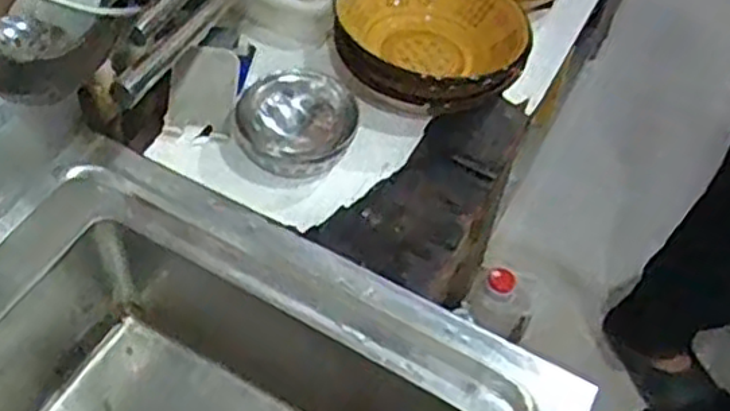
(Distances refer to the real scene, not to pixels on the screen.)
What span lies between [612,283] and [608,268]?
3.0 cm

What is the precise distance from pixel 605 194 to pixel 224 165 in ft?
3.259

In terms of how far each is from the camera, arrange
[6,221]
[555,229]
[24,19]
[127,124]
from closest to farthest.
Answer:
1. [24,19]
2. [6,221]
3. [127,124]
4. [555,229]

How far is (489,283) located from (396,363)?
0.555 metres

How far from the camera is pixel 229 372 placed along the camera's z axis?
33.75 inches

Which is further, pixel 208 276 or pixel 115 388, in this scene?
pixel 115 388

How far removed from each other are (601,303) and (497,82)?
3.058ft

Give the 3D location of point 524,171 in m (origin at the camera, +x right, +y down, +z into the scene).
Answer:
(0.303, -0.065, 1.590)

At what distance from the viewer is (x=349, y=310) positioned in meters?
0.715

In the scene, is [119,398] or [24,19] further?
[119,398]

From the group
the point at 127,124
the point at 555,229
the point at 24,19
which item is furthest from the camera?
the point at 555,229

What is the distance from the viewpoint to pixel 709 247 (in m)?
1.510

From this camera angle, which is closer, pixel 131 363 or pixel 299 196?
pixel 299 196

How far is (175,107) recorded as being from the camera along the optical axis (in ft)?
2.687

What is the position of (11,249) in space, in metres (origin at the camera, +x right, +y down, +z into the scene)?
(-0.324, 0.041, 0.736)

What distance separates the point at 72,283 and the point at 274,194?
0.219 meters

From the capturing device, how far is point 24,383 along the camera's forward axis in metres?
0.792

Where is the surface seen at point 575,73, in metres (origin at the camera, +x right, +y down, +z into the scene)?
(0.448, -0.282, 1.776)

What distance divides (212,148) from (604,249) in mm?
1044

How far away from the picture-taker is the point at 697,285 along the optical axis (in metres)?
1.562

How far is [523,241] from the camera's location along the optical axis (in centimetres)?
166.5

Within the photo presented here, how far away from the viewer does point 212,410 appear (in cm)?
83.0

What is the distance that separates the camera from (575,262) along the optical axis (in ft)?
5.450
